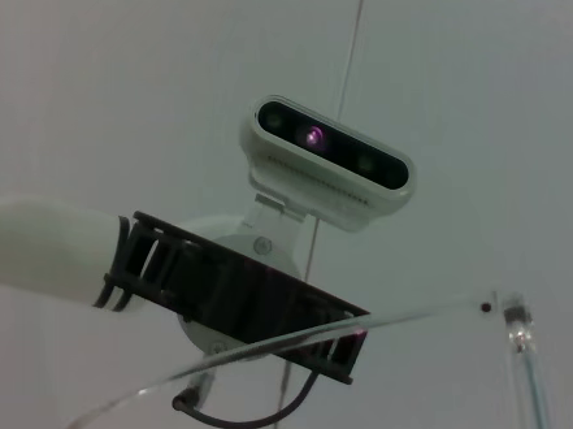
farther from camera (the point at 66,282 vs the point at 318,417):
point at 318,417
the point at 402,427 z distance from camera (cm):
76.0
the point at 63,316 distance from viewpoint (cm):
72.1
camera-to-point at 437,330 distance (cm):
75.1
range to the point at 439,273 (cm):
74.3
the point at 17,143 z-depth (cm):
72.7
